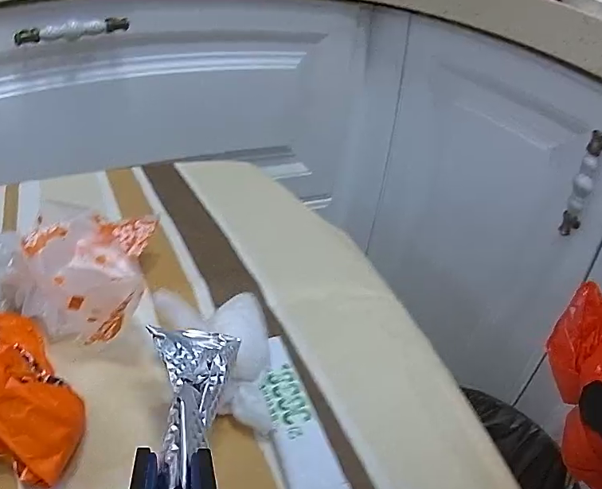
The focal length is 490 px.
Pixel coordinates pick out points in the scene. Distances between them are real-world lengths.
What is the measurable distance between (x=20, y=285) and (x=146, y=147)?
0.399m

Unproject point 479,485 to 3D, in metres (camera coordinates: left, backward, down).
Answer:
(-0.085, -0.189, 0.099)

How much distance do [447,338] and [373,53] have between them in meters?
0.423

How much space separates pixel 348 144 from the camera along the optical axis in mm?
762

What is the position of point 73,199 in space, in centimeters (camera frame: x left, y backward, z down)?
(17.2, -35.2, -4.0)

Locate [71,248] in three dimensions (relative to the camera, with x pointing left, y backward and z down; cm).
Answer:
(10.4, -20.7, -0.1)

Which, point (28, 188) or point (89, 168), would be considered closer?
point (28, 188)

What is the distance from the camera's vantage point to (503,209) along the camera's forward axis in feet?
1.878

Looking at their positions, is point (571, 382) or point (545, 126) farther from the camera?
point (545, 126)

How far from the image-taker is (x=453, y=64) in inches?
23.13

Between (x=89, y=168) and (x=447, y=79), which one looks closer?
(x=89, y=168)

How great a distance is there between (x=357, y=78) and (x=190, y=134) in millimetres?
273

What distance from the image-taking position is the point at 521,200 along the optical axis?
0.548m

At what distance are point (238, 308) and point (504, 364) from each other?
50.7 centimetres

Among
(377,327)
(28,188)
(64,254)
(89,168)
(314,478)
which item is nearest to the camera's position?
(314,478)

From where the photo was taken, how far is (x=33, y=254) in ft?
0.637

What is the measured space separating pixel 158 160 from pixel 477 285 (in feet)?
1.438

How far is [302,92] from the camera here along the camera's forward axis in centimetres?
66.5

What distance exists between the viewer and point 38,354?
0.189 m

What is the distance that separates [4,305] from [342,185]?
2.098 feet

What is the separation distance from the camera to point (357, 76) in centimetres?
70.6

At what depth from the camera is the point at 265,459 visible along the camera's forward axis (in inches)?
7.21

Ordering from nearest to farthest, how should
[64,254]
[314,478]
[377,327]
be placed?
[314,478], [64,254], [377,327]
